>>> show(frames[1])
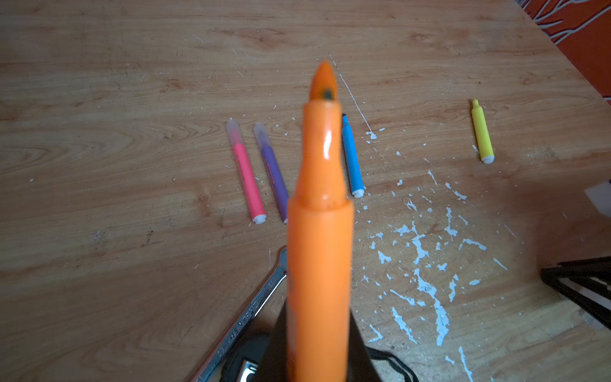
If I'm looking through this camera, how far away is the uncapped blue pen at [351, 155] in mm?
Approximately 287 millimetres.
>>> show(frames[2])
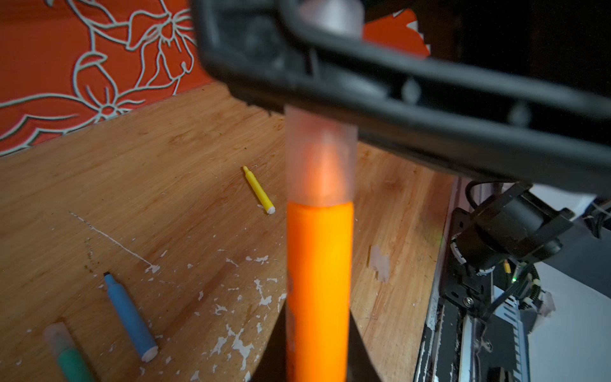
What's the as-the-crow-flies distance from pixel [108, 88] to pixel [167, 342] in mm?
I'd say 524 millimetres.
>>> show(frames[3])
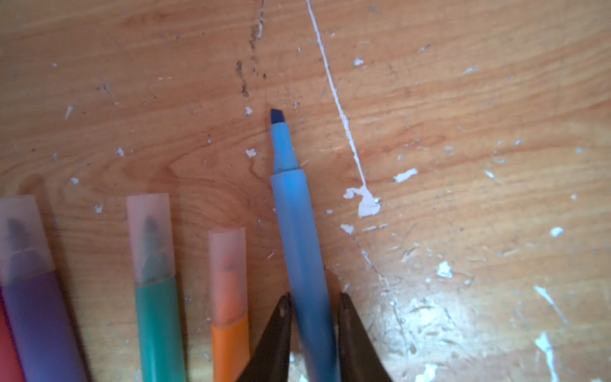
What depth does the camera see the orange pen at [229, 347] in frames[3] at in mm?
Roughly 90 millimetres from the viewpoint.
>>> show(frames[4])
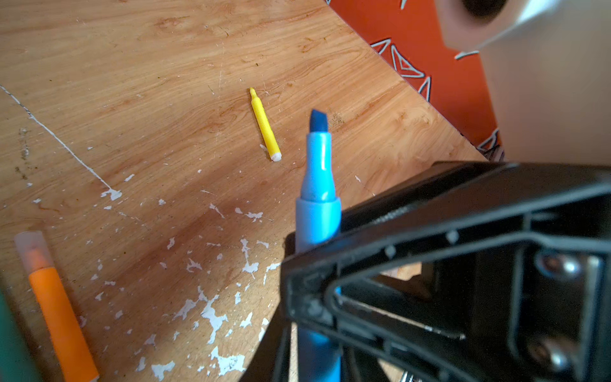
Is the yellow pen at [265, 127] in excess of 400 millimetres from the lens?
No.
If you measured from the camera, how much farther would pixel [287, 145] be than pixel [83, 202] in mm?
105 millimetres farther.
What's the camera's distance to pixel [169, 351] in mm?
Roughly 188 millimetres.
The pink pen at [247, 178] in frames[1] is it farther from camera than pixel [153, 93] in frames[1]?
No.
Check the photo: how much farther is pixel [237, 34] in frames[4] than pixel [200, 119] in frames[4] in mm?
Approximately 89 millimetres.
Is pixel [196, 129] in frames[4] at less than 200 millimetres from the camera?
No.
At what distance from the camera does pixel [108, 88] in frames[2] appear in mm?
The depth is 480 millimetres.
